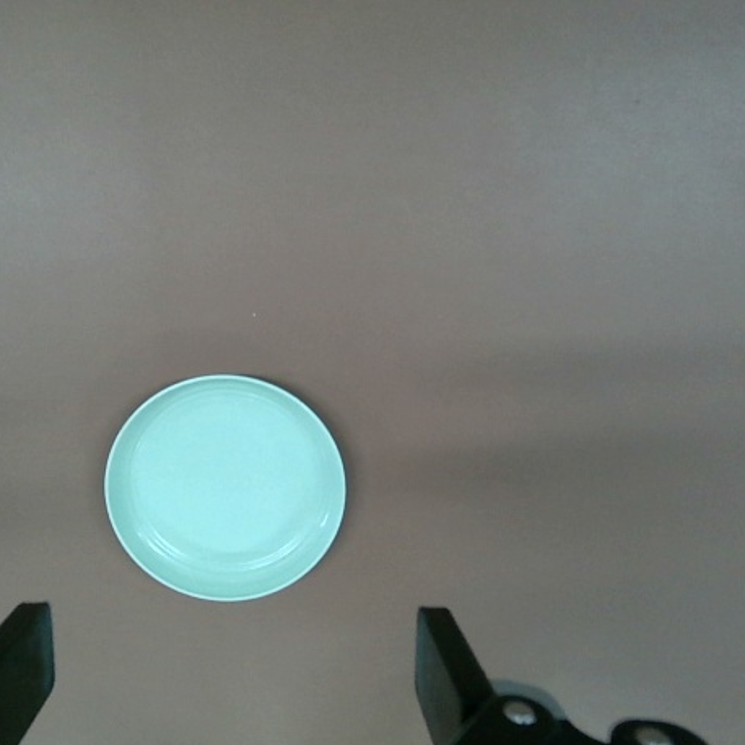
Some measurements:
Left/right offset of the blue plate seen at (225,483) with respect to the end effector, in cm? Left by 3.4 cm.
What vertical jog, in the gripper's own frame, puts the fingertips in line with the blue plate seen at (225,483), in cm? Down by 6.1 cm.
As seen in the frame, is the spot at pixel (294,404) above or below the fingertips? Above.
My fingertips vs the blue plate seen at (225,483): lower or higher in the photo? Lower.
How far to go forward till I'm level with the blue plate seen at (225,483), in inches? About 14.6 in.
